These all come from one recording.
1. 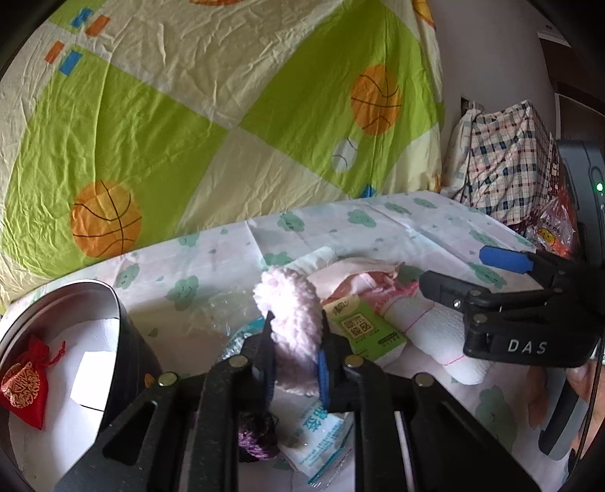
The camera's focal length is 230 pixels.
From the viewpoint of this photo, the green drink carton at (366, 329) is 165 millimetres away.
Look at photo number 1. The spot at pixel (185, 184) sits 333 millimetres from the camera.
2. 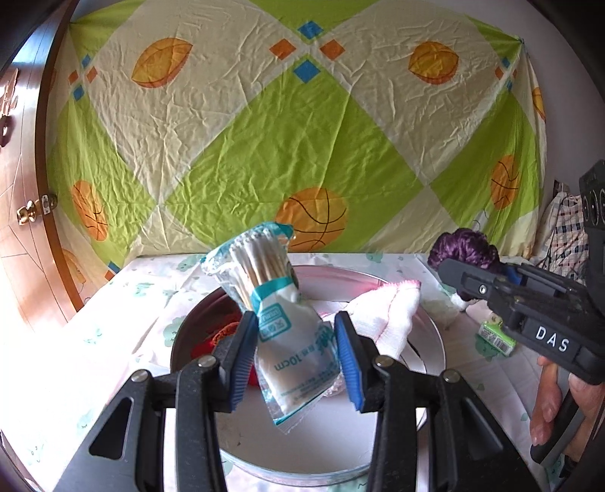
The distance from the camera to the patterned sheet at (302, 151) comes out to 386 millimetres.
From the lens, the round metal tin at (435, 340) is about 193 millimetres away.
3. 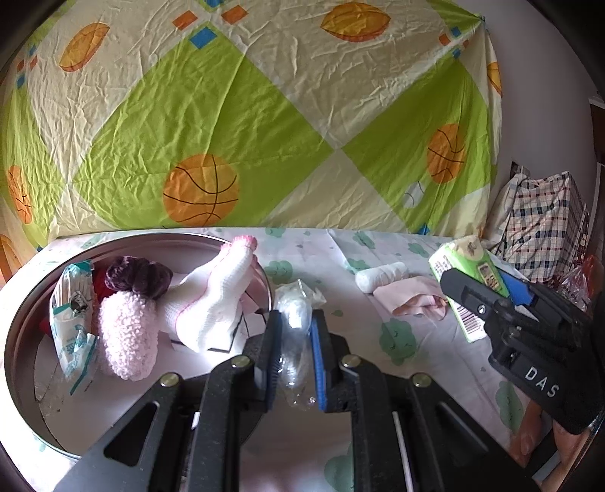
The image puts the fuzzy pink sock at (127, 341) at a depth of 123 millimetres.
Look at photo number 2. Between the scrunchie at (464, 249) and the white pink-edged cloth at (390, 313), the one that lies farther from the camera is the white pink-edged cloth.
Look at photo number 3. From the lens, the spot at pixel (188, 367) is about 166 millimetres away.
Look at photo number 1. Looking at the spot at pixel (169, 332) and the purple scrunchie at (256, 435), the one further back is the spot at pixel (169, 332).
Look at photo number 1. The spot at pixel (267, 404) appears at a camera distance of 68 millimetres.
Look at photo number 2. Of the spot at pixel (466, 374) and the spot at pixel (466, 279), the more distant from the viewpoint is the spot at pixel (466, 374).
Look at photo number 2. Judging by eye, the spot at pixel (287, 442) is 155 millimetres from the camera.
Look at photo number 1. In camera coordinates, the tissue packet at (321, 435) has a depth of 98 millimetres.
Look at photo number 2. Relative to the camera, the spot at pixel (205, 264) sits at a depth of 135 millimetres.
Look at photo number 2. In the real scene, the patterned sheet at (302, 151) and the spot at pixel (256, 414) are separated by 401 millimetres, point to point.
